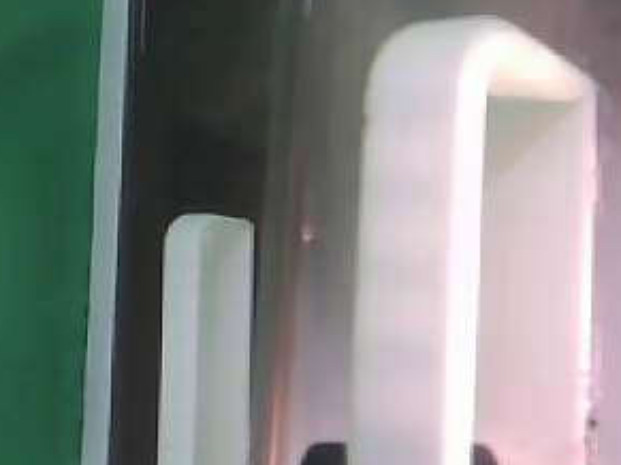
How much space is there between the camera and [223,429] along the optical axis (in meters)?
0.329

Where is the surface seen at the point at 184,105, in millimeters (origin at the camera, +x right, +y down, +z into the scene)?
(-43, -43, 361)

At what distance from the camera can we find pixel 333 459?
0.359 feet

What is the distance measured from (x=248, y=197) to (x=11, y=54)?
109mm

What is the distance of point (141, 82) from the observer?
37.0 centimetres

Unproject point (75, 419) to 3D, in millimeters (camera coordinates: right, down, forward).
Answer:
(-84, 67, 388)

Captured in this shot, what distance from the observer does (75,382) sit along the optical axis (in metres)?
0.389

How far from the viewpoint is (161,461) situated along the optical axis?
0.318 meters

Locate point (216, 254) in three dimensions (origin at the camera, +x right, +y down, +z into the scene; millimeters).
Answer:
(-29, 7, 328)

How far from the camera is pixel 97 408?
35.7 cm

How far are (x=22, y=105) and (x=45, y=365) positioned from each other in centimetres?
9.4

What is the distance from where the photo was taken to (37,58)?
0.394 metres

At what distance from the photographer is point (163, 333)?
1.056 feet

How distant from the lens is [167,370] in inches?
12.66
